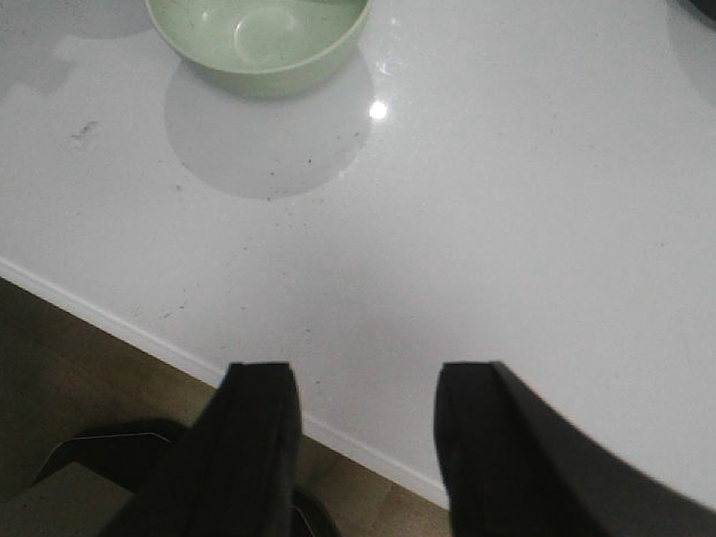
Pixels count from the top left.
**Question:** Say how much deeper pixel (334, 511) sits than pixel (479, 440). Report lengths in cm.
**Answer:** 90.8 cm

**Question:** Camera distance of pixel (321, 334), in cm?
**Answer:** 31.2 cm

**Question:** So how far away from us is pixel (292, 109) in this picture, in cm?
**Answer:** 35.6 cm

